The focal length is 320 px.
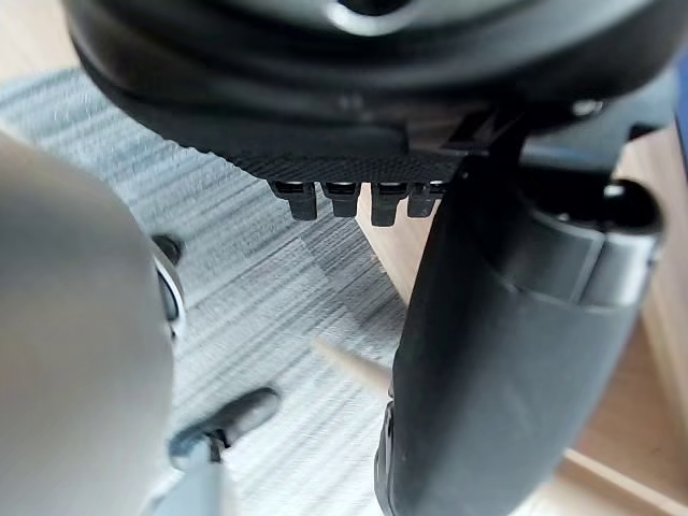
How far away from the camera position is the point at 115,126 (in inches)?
18.39

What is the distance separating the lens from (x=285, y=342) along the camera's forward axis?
590mm

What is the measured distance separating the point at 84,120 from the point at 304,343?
47.8cm

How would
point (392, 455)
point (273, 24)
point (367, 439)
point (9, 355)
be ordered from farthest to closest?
point (367, 439)
point (9, 355)
point (392, 455)
point (273, 24)

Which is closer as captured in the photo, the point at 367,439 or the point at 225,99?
the point at 225,99

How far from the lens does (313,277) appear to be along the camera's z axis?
60.5cm

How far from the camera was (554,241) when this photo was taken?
40 millimetres

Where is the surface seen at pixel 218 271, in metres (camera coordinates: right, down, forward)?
(-0.233, -0.003, 0.536)

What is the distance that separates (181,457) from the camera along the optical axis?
1.687 feet

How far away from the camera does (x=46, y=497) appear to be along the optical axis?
0.402 ft

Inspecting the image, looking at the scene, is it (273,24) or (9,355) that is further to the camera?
(9,355)

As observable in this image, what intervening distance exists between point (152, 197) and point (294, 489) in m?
0.577

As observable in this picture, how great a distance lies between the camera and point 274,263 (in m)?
0.574

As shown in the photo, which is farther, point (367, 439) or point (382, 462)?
point (367, 439)

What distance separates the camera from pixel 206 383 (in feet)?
1.765

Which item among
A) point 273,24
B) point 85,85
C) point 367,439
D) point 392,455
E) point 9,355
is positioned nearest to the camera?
point 273,24

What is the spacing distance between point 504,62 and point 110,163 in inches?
23.11

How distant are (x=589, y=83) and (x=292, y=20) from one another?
0.038m

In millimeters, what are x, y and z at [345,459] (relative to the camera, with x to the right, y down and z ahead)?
(-25, 381, 656)

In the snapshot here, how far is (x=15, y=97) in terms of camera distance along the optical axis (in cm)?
41.5

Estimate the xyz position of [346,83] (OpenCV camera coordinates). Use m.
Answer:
(-0.002, -0.026, 0.044)

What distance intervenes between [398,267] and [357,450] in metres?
0.392

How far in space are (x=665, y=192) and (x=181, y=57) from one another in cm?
34.9
